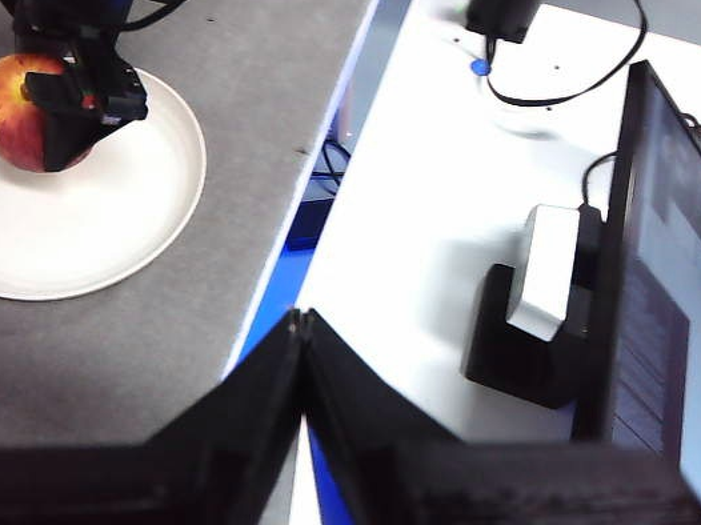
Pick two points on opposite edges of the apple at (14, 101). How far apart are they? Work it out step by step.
Physical span: about 7.0 cm
Edge pixels: (4, 159), (24, 53)
Apparent span = sqrt((24 - 4)^2 + (159 - 53)^2) = 108 px
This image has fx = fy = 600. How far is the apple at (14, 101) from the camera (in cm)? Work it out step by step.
Distance from the camera = focal length * physical span / apparent span = 600 * 7.0 / 108 = 38.9 cm
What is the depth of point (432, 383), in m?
0.407
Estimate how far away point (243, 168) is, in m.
0.469
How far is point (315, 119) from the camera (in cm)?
49.8
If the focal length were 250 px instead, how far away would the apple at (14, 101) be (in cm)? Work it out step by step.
Distance from the camera = focal length * physical span / apparent span = 250 * 7.0 / 108 = 16.2 cm
